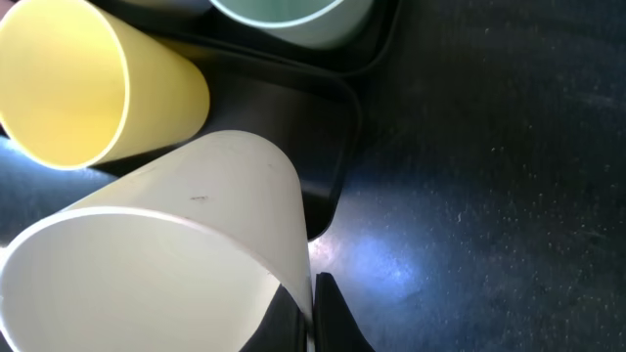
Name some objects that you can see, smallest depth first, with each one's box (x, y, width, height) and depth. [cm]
1. yellow plastic cup: [0, 0, 209, 170], 16.1 cm
2. black plastic tray: [92, 0, 311, 76], 18.0 cm
3. black plastic tray: [97, 36, 265, 204], 19.1 cm

